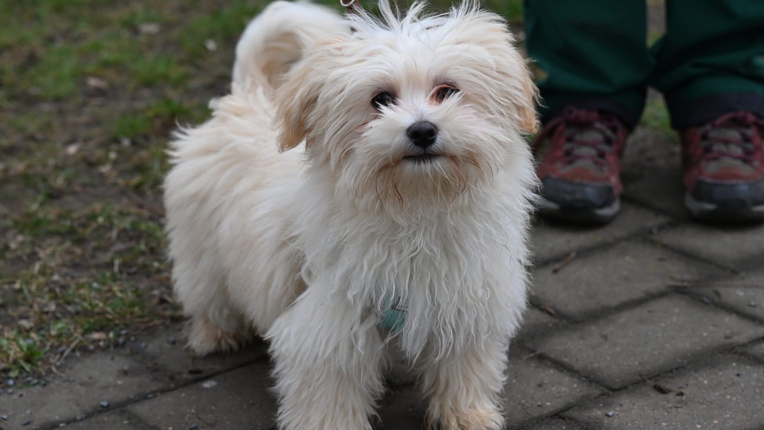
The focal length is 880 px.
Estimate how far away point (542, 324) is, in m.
2.854
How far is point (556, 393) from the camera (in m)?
2.506
